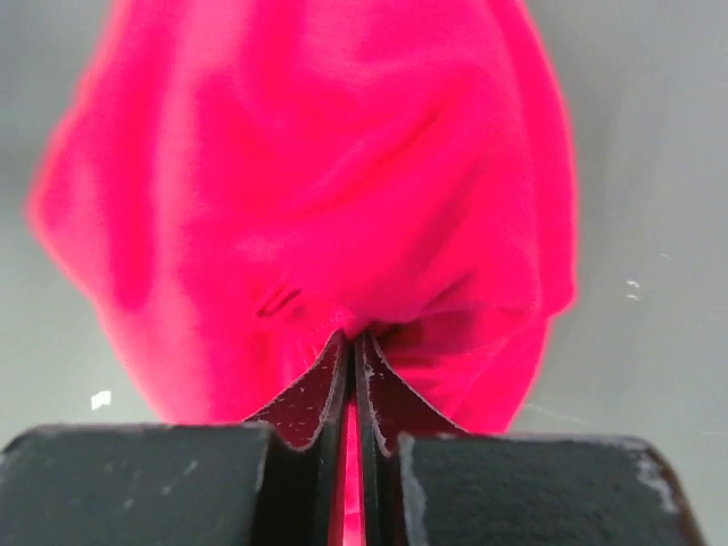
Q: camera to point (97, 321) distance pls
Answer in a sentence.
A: It's about 211 mm away.
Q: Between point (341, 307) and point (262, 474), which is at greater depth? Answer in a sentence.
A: I'd go with point (341, 307).
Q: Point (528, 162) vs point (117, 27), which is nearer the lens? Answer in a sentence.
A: Pretty sure it's point (528, 162).
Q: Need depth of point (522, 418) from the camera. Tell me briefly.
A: Depth: 188 mm.
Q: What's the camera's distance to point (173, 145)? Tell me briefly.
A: Close to 159 mm.
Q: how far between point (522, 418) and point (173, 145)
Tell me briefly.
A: Somewhere around 175 mm.
